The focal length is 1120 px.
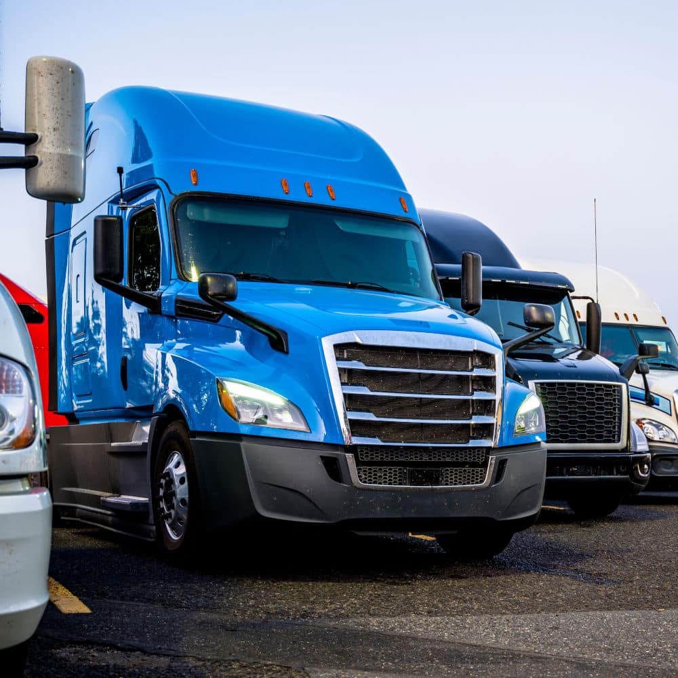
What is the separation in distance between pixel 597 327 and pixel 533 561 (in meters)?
4.79

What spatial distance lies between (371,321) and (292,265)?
1224 mm

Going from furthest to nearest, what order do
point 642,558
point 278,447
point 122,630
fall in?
point 642,558, point 278,447, point 122,630

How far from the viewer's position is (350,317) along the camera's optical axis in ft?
23.9

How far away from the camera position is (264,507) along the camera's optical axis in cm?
678

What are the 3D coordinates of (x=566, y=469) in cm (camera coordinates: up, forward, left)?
(-131, 1116, -228)

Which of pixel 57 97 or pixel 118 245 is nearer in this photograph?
pixel 57 97

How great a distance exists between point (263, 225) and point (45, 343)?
119 inches

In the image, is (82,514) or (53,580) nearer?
(53,580)

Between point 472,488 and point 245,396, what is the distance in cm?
164

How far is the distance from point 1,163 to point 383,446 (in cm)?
352

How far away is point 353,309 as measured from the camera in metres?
7.49

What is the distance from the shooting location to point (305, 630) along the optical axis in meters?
5.45

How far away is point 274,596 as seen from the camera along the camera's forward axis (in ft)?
21.4

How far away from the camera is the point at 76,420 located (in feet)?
31.5

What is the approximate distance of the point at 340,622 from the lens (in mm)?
5715

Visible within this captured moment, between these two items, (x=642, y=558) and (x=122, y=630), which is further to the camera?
(x=642, y=558)

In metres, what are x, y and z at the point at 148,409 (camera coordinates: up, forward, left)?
(-0.51, 8.08, 1.38)

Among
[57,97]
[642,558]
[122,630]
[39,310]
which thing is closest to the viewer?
[57,97]

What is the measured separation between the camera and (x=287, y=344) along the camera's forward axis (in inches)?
280

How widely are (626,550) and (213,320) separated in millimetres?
3951

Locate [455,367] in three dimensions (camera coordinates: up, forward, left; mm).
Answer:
(-191, 7406, -777)

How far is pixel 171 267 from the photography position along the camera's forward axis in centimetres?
798
